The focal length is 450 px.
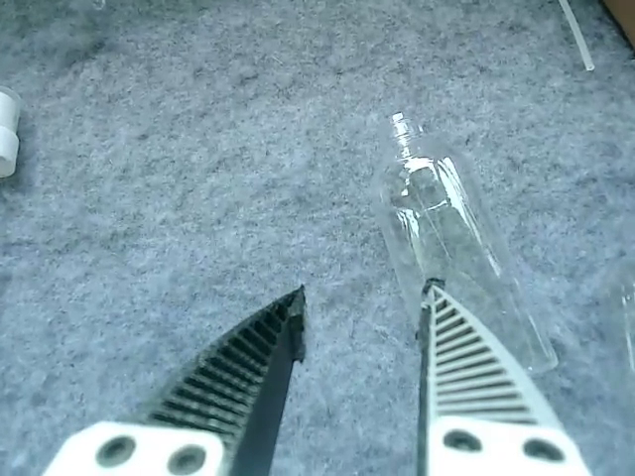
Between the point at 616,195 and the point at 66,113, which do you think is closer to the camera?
the point at 616,195

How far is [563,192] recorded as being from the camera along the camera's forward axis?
0.651 feet

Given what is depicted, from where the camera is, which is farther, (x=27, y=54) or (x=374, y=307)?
(x=27, y=54)

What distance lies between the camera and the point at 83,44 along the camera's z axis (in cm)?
24.4

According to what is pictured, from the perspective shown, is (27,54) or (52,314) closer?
(52,314)

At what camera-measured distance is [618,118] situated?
21.1 cm

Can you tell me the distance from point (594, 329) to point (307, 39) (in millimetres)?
192

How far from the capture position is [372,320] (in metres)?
0.182

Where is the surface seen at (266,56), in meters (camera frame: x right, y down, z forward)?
(-0.027, -0.095, 0.234)

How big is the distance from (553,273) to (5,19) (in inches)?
12.55

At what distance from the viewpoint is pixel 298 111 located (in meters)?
0.220

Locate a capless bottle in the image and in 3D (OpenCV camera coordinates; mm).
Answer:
[450,248], at (57, 4, 192)

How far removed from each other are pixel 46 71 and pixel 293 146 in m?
0.142

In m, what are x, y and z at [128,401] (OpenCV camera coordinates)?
(-0.073, 0.063, 0.174)

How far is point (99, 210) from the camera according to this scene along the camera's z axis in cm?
20.5

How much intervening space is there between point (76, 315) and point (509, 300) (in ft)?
0.586

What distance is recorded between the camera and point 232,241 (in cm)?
19.7

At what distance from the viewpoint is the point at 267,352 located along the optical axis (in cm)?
10.6
